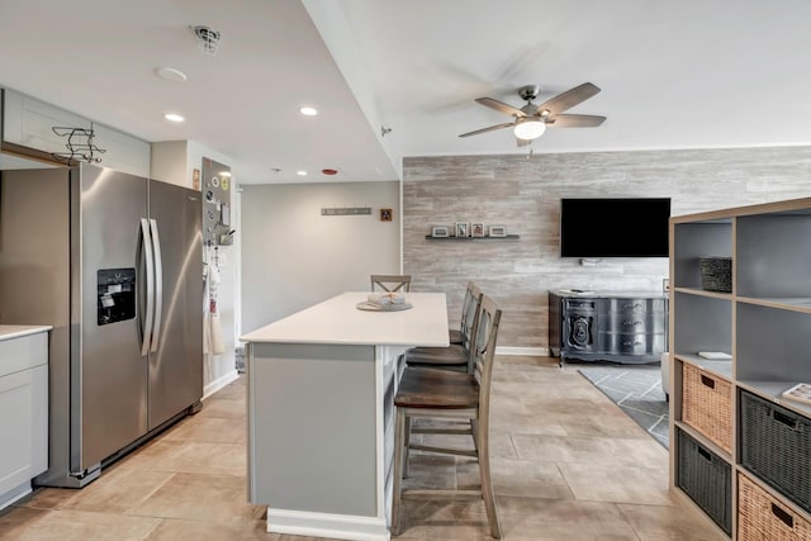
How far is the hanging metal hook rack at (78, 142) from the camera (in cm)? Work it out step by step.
Edges: (52, 127), (101, 161)
True span: about 41.9 cm
Span in pixels = sqrt((101 - 52)^2 + (161 - 127)^2) = 60 px
Focal length: about 380 px
Distance = focal length * true span / span in pixels = 380 * 41.9 / 60 = 265.4 cm
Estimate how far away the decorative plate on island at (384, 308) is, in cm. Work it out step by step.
Edges: (356, 305), (411, 308)
True span: about 37.0 cm
Span in pixels = sqrt((411 - 356)^2 + (308 - 305)^2) = 55 px
Distance = focal length * true span / span in pixels = 380 * 37.0 / 55 = 255.6 cm
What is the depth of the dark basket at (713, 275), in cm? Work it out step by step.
Edges: (716, 256), (716, 292)
True span: about 15.7 cm
Span in pixels = 292 - 256 = 36 px
Distance = focal length * true span / span in pixels = 380 * 15.7 / 36 = 165.7 cm
